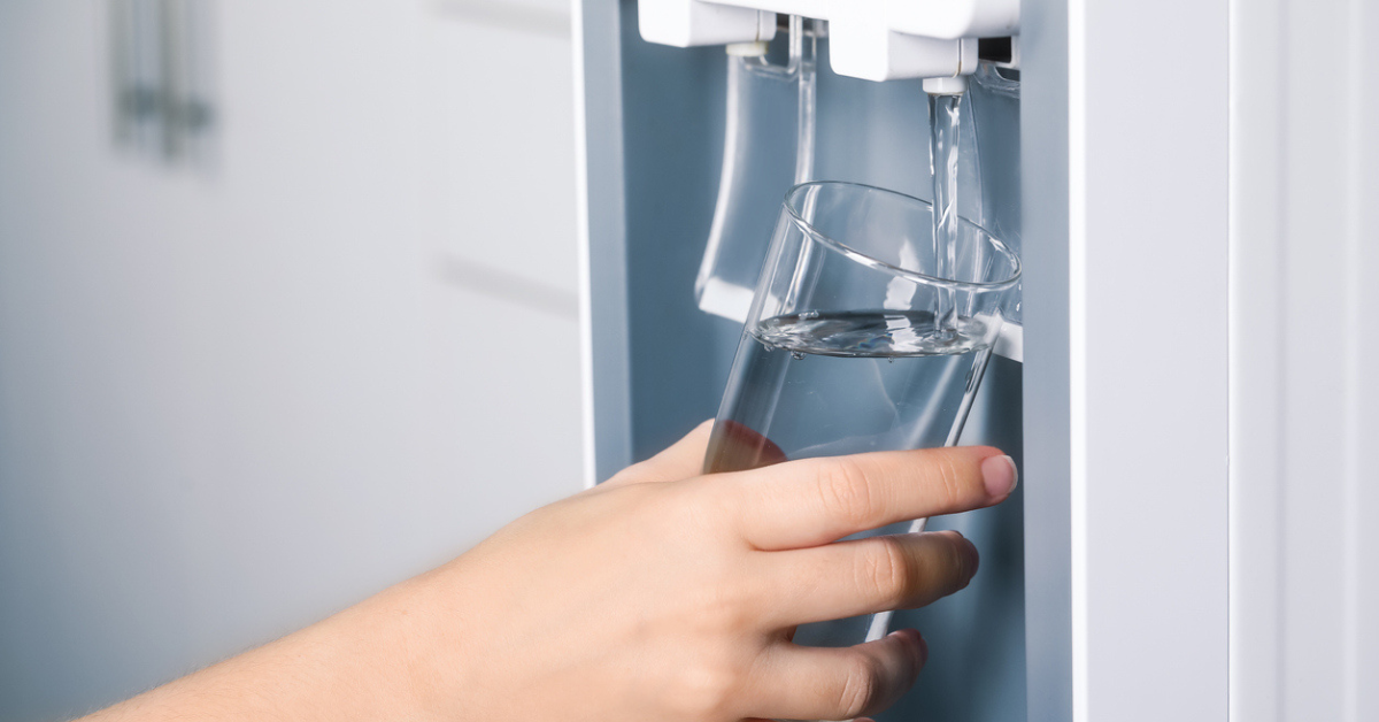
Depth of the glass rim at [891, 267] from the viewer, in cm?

44 cm

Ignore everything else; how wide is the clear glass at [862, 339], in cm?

7 cm

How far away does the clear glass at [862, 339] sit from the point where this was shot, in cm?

45 cm

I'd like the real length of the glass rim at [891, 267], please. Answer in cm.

7 cm

